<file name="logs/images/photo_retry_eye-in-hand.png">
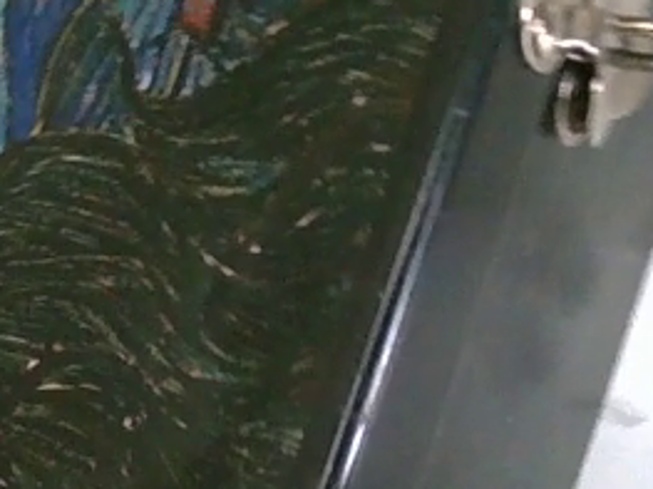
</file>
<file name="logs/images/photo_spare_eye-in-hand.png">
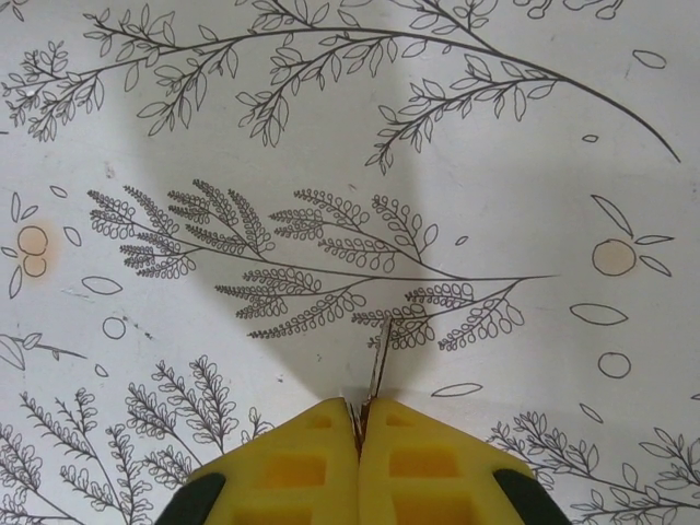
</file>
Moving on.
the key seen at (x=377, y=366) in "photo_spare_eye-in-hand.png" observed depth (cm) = 9.7
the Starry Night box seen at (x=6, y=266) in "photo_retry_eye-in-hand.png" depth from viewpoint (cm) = 10.3
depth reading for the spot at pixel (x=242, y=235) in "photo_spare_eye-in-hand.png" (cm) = 10.2
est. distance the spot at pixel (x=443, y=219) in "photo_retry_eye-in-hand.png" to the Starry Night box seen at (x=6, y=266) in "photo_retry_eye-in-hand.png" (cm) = 5.0
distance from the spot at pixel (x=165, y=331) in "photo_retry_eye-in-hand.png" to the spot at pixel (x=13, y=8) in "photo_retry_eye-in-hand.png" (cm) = 4.6
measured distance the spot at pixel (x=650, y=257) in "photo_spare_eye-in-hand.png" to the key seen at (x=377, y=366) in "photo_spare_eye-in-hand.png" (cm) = 6.2
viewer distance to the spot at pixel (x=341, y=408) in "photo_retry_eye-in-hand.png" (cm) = 7.8
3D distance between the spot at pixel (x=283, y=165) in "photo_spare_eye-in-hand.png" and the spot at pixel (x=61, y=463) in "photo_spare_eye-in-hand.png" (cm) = 9.6
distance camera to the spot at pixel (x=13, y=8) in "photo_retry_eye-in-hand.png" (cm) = 11.2
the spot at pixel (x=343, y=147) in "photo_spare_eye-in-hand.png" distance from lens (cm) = 9.8
